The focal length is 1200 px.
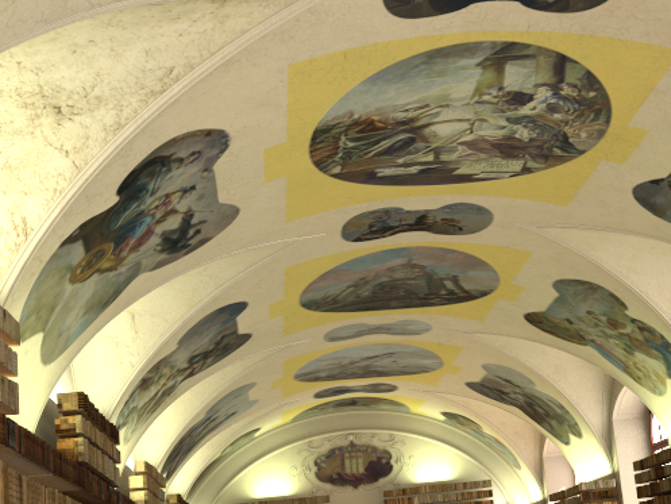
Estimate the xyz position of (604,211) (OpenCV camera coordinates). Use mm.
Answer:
(4016, -614, 17696)

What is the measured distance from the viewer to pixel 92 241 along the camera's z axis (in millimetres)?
13701

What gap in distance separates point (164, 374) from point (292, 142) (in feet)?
27.2

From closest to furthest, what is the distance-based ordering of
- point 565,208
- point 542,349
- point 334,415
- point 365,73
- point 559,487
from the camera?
point 365,73
point 565,208
point 542,349
point 559,487
point 334,415

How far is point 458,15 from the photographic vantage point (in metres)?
12.3

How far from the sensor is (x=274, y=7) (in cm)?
1130

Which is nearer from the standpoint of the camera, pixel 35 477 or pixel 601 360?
pixel 35 477

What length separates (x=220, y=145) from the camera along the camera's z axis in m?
13.7

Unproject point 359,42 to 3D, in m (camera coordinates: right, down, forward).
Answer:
(0.26, -2.15, 12.53)

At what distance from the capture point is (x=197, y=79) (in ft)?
38.9

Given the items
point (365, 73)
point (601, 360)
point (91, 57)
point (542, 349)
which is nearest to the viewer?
point (91, 57)

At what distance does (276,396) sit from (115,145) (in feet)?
67.3

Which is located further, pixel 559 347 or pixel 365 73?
pixel 559 347

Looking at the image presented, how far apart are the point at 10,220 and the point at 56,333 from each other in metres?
2.73

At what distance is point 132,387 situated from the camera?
20334 millimetres

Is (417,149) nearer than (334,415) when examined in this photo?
Yes

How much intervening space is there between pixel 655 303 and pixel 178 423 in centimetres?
1188

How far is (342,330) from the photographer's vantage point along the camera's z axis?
86.0 feet

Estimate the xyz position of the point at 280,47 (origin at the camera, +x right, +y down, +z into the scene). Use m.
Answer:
(-0.53, -2.00, 12.06)

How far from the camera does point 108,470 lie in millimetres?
18121

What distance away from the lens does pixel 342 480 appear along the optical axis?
37291mm

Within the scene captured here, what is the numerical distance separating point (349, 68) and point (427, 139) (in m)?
2.82

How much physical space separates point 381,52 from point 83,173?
3326mm
